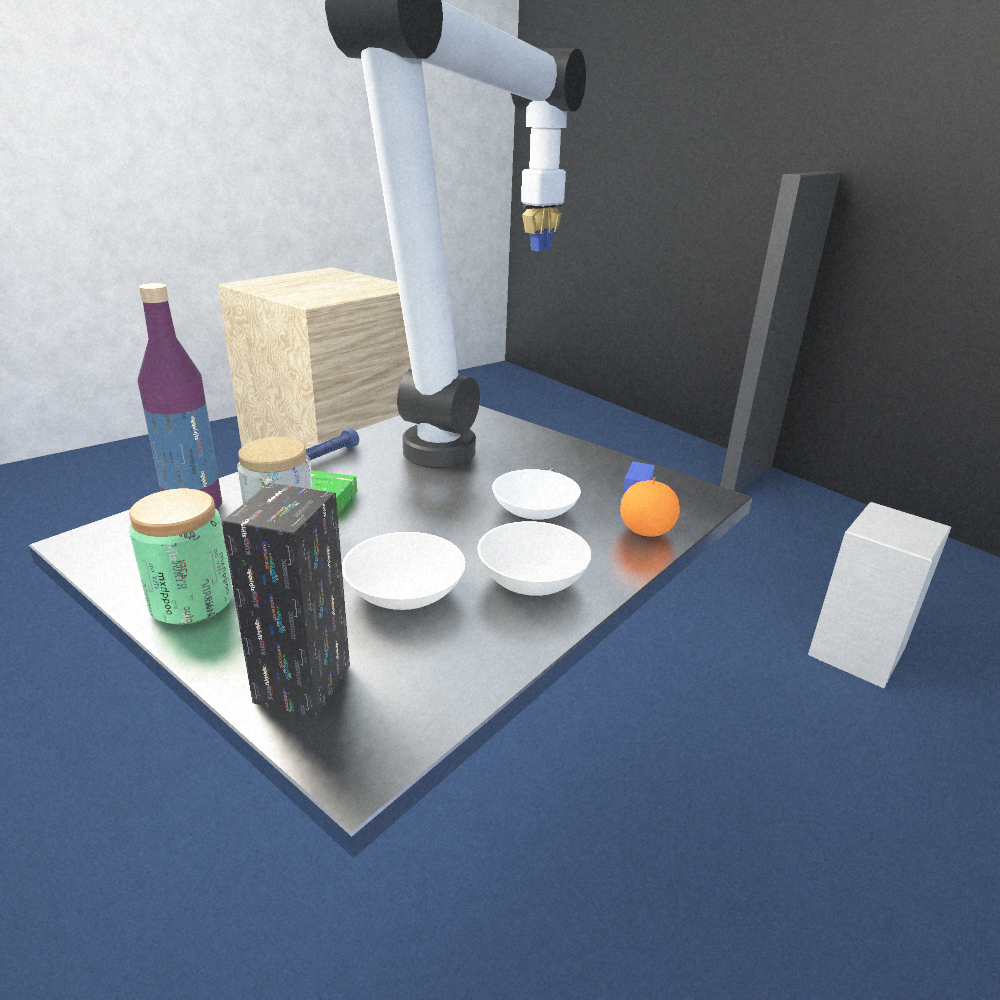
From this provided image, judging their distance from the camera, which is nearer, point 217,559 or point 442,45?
point 217,559

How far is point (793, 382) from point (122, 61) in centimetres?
293.5

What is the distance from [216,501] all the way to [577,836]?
3.423 ft

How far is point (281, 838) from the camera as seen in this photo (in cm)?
148.4

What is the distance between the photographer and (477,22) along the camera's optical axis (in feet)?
3.09

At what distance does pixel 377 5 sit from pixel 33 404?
283.2 cm

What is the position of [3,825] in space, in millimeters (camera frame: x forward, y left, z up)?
(1488, 1035, -679)

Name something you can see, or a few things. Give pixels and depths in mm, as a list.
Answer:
- box (289, 595): 597 mm

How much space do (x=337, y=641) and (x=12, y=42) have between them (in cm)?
294.3

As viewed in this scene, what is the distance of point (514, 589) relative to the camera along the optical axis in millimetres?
812

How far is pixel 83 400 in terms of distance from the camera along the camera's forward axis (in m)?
3.07

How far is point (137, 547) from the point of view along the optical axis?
2.387 ft

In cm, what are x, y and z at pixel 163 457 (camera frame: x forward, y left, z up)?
(93.2, 43.9, 5.6)

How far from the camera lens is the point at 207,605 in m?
0.77

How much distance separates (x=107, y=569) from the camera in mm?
858

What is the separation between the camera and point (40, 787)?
5.164 feet

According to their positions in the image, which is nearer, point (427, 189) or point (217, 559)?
point (217, 559)

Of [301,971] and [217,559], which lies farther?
[301,971]
